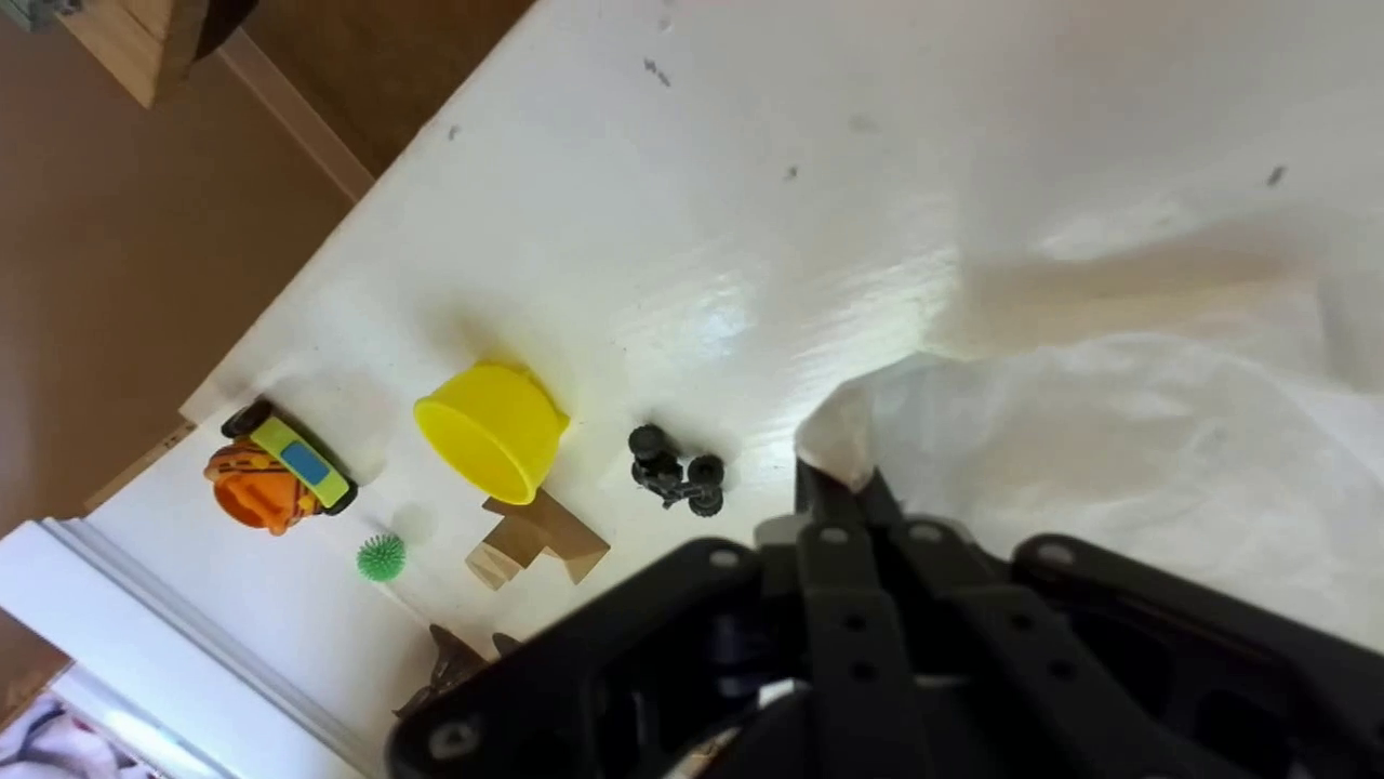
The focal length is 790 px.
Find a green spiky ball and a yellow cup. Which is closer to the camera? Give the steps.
Green spiky ball: at (382, 550), depth: about 65.7 cm
Yellow cup: at (492, 423), depth: about 30.1 cm
Compare the depths: 30.1 < 65.7
Closer to the camera: yellow cup
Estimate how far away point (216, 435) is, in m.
0.785
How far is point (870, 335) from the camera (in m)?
0.207
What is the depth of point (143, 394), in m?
1.595
